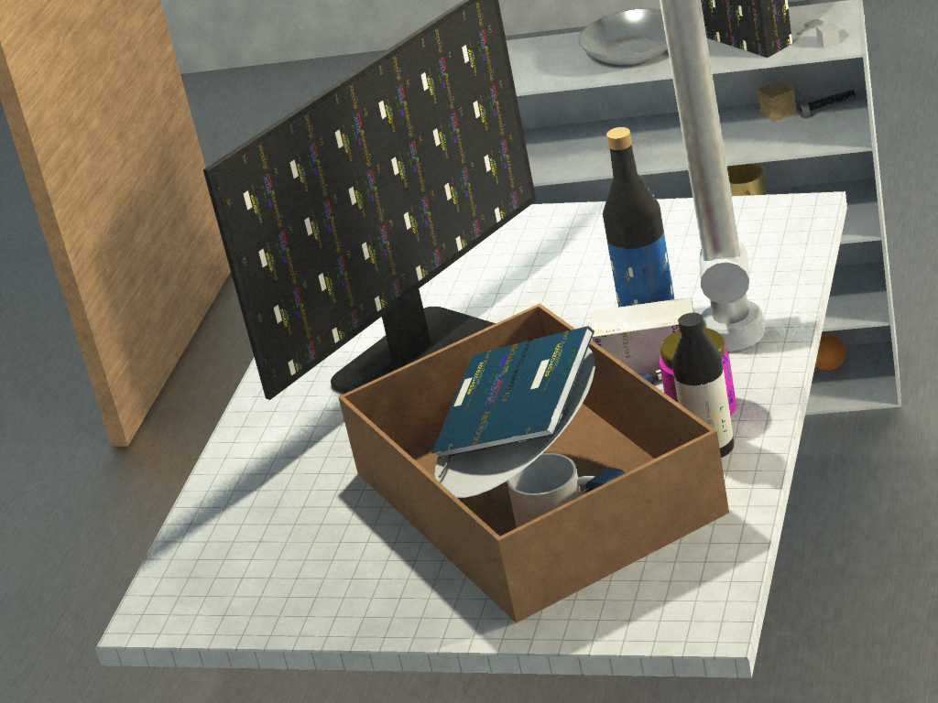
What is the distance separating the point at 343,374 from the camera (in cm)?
320.8

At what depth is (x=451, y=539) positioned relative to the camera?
2.794 m

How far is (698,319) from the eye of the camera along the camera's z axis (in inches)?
111.34

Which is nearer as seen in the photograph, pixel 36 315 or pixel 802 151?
pixel 802 151

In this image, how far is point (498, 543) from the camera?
2648 millimetres

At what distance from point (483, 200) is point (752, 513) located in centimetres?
66.4

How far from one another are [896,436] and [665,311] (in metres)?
1.100

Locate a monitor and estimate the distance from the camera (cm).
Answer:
(375, 201), 306.3 cm

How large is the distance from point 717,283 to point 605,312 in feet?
0.512

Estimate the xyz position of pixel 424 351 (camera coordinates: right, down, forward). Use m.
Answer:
(-0.061, -0.001, 3.222)

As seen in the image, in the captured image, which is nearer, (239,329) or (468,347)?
(468,347)

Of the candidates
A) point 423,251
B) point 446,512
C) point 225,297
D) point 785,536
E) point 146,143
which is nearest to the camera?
point 446,512

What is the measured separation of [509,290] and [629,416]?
452 mm

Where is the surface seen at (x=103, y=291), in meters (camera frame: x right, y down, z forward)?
(-0.677, -0.111, 4.370)

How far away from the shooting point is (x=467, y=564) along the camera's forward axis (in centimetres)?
277.8

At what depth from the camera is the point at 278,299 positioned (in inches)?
116.95

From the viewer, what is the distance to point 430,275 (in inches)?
125.30

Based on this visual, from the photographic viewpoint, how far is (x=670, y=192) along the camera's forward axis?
164.09 inches
